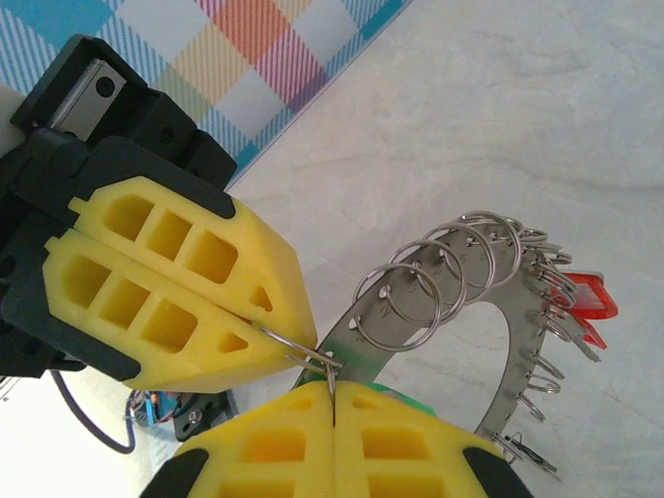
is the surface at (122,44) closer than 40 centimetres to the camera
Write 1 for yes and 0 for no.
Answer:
0
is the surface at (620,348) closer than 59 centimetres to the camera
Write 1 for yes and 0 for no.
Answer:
1
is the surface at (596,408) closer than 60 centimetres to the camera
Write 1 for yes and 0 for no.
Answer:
1
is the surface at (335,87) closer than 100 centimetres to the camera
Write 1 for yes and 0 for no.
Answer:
1
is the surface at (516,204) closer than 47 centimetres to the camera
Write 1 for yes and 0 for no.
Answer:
1
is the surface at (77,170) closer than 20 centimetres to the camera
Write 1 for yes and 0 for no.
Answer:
1
